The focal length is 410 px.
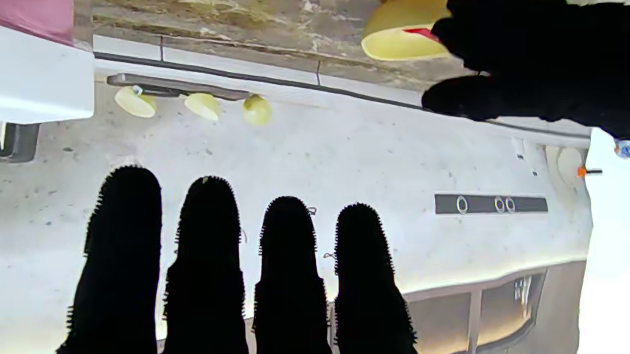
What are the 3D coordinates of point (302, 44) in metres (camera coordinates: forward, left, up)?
(0.503, 0.015, 0.159)

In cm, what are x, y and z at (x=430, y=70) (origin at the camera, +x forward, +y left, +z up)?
(61.1, -16.6, 15.3)

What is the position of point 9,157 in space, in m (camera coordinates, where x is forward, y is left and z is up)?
(0.403, 0.311, 0.020)

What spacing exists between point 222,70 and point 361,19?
218 mm

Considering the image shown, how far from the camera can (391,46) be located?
40.6cm

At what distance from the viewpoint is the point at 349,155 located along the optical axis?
2.085ft

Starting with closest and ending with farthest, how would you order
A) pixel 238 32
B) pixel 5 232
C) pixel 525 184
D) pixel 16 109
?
pixel 16 109 < pixel 5 232 < pixel 238 32 < pixel 525 184

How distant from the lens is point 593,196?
39.85 inches

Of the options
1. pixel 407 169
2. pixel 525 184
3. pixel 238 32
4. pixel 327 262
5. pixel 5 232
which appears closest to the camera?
pixel 5 232

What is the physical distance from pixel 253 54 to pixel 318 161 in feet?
0.566

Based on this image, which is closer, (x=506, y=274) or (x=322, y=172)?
(x=322, y=172)

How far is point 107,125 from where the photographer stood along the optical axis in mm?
463

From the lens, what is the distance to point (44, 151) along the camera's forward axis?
42.1cm

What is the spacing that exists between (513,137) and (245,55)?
0.598 metres

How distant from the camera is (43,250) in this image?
0.395 meters

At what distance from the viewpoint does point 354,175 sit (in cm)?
63.1

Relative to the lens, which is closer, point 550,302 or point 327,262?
point 327,262

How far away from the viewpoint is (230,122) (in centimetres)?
54.8

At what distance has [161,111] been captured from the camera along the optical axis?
0.504 metres

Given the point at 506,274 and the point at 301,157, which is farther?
the point at 506,274

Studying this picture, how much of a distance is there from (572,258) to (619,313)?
24.6cm

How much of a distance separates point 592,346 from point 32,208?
1.125 meters

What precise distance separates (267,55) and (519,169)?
23.07 inches
